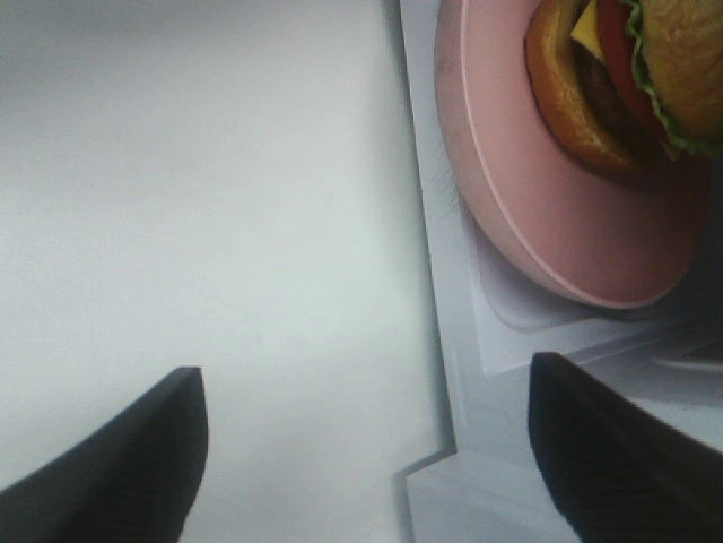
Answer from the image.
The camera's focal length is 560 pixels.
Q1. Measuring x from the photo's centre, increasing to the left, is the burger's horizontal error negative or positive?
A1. Negative.

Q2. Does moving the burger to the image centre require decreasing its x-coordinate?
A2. Yes.

